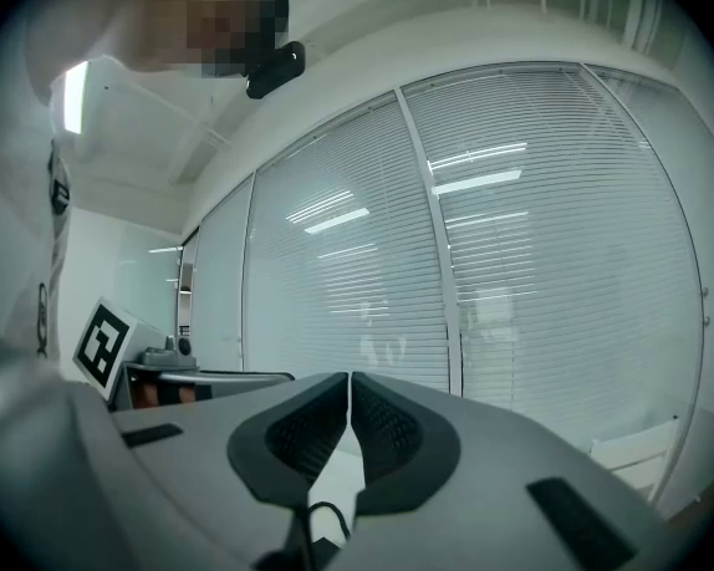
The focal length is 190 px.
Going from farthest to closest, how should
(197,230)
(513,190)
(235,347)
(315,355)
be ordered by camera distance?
1. (197,230)
2. (235,347)
3. (315,355)
4. (513,190)

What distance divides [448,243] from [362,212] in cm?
35.5

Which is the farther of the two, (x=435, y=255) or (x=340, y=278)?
(x=340, y=278)

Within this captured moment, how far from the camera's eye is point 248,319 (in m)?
1.002

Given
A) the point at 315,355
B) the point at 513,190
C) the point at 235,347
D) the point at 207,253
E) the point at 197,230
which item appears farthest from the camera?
the point at 197,230

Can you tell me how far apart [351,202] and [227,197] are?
144.1 centimetres

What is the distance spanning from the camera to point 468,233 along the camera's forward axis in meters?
0.534

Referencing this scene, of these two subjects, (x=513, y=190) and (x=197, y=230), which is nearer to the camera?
(x=513, y=190)

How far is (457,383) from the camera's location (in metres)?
0.476

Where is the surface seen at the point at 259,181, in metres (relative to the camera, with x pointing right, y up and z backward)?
(-0.712, 0.764, -1.178)

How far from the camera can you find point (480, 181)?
527 mm

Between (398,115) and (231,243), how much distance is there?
1.329 m

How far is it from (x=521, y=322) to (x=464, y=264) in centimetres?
24.4

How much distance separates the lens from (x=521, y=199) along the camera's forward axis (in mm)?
462

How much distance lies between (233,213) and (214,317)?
2.752ft

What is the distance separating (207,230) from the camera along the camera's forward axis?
1.581 meters

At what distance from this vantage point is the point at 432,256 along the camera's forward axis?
580 millimetres

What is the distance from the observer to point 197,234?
1943 millimetres

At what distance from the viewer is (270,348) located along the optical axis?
34.69 inches

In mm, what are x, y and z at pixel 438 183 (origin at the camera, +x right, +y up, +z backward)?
(291, 365, -594)

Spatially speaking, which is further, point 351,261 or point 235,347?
point 235,347

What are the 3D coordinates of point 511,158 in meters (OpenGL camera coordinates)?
(0.552, 0.452, -0.479)

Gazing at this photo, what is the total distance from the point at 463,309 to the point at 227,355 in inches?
54.64
